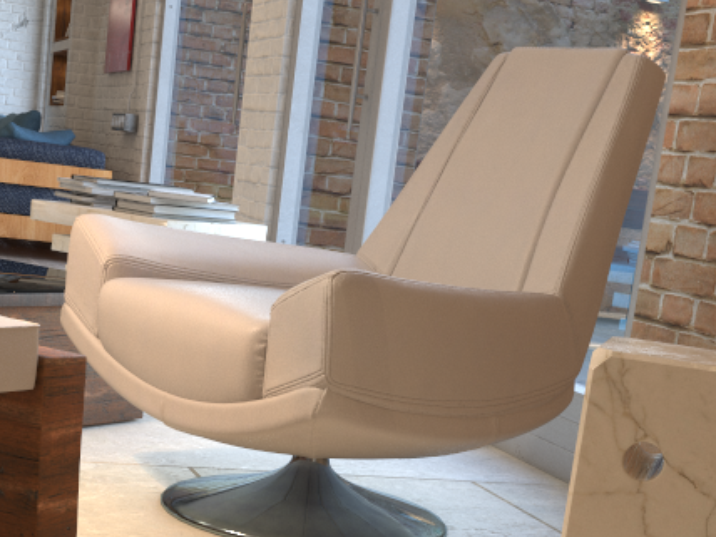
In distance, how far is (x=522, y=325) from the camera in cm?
260

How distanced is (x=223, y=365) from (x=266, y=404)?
14cm

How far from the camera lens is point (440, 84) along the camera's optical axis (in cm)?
480

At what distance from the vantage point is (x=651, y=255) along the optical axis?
3.32 m

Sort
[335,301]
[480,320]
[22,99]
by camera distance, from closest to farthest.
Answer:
[335,301] → [480,320] → [22,99]

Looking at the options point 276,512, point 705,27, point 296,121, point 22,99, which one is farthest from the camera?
point 22,99

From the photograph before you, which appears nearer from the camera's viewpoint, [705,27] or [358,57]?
[705,27]

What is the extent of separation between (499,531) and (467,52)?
6.62ft

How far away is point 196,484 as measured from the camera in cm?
293

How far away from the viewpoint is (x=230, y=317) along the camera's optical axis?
8.31 ft

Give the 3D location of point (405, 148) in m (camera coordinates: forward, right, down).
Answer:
(5.03, 0.16, -0.39)

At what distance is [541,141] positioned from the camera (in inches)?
120

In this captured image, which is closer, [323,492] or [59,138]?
[323,492]

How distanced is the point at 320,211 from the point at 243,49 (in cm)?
118

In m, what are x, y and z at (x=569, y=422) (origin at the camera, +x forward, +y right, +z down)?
(3.64, 0.53, 0.38)

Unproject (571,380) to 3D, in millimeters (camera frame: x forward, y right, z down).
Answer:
(2806, 408, 215)

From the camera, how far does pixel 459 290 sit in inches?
97.4

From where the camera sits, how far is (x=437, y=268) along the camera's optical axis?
3.14 m

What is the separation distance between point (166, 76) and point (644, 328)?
556 centimetres

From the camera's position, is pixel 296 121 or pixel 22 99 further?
pixel 22 99

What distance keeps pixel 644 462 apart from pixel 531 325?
779 millimetres

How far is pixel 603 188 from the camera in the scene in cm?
288

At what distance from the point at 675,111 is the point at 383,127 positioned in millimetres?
1931
